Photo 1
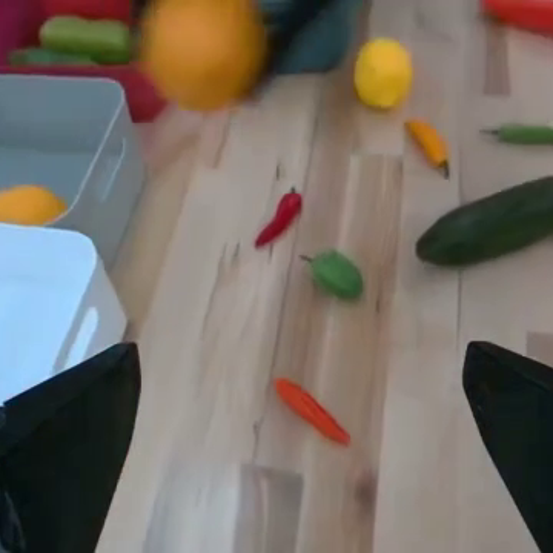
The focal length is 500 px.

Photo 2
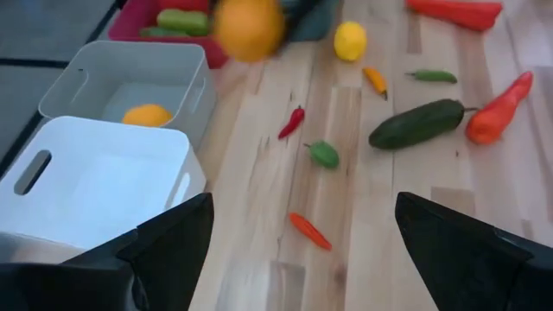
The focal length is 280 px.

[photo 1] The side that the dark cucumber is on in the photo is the right.
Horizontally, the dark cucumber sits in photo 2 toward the right.
